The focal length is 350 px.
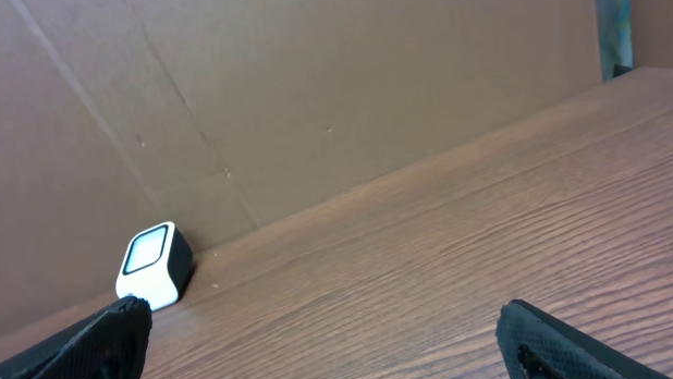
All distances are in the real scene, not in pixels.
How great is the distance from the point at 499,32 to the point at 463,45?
62 mm

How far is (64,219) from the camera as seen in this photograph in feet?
2.053

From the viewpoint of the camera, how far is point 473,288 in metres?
0.340

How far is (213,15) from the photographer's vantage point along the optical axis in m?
0.527

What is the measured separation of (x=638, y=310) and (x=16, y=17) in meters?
0.803

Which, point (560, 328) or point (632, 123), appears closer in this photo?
point (560, 328)

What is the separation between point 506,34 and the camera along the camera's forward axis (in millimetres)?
578

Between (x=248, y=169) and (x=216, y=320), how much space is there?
10.43 inches

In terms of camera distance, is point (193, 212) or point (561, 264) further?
point (193, 212)

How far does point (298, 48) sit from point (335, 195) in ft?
0.859

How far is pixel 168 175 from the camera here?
61.4 cm

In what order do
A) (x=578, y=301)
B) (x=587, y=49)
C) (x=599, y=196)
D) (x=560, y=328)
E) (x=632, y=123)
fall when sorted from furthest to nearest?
1. (x=587, y=49)
2. (x=632, y=123)
3. (x=599, y=196)
4. (x=578, y=301)
5. (x=560, y=328)

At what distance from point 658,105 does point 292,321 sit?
573 millimetres

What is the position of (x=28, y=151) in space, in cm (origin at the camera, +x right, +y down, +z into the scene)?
(-51.1, -6.3, 57.4)

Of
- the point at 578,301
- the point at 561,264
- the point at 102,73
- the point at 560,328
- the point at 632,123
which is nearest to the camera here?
the point at 560,328

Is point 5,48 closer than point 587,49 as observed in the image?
Yes

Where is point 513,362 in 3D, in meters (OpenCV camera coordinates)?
(0.044, 0.043, 0.089)

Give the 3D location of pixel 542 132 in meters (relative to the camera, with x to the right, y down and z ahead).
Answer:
(0.324, -0.090, 0.555)

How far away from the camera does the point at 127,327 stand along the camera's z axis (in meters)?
0.084

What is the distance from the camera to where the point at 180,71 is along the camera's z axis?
0.551m

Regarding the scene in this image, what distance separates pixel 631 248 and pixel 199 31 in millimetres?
595

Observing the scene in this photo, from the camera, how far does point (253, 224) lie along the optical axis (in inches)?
26.12

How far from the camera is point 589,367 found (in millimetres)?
64
